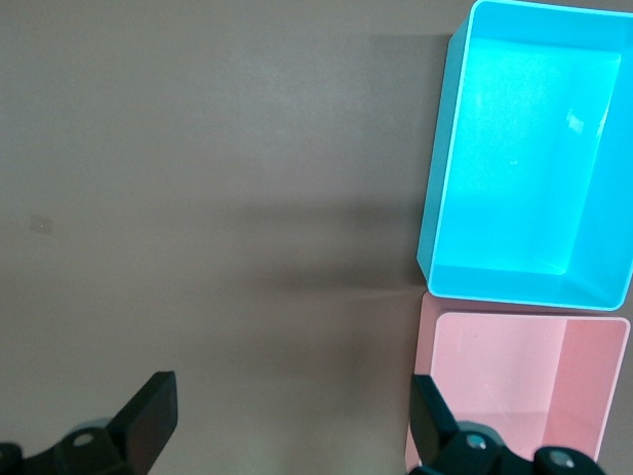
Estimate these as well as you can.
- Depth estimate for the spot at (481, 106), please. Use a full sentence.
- The range from the camera to the spot at (481, 106) is 51.2 cm.
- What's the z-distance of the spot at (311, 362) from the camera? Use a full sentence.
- Judging by eye, the spot at (311, 362) is 59.5 cm from the camera.
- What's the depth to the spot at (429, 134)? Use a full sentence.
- The camera sees the spot at (429, 134) at a depth of 52.1 cm.
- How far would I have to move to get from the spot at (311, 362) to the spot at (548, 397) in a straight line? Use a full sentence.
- The spot at (311, 362) and the spot at (548, 397) sit about 37.6 cm from each other.
